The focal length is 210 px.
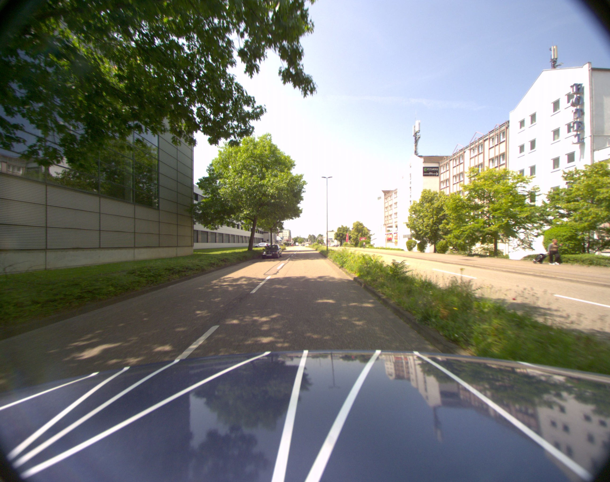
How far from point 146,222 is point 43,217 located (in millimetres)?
6850

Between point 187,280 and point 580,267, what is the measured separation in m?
21.2

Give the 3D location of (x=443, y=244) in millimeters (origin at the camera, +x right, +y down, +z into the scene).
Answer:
(16583, 141, 25936)

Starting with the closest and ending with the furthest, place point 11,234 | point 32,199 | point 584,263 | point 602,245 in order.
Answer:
point 11,234
point 32,199
point 584,263
point 602,245

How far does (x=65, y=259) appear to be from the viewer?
11.6m

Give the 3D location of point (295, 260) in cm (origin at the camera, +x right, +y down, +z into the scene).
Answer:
(-92, 153, 1887)

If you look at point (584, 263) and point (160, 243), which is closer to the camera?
point (584, 263)

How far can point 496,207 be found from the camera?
17.4 m

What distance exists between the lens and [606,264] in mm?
11672

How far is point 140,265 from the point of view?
13762 millimetres

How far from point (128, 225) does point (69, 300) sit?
1337 centimetres

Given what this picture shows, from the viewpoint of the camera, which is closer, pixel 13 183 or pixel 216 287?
pixel 216 287

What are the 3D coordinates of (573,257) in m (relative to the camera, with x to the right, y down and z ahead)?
(15.99, 0.84, 12.80)

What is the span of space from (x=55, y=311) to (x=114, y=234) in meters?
12.5

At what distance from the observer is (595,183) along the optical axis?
36.4 ft

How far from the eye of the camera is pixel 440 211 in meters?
26.6

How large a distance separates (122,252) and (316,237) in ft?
176

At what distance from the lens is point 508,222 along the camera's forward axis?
17151 millimetres

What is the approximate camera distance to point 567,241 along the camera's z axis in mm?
13533

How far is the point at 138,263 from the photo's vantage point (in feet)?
50.1

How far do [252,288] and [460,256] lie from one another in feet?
72.0

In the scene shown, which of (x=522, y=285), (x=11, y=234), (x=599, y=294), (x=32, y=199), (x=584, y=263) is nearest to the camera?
(x=599, y=294)

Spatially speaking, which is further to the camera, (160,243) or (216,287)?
(160,243)
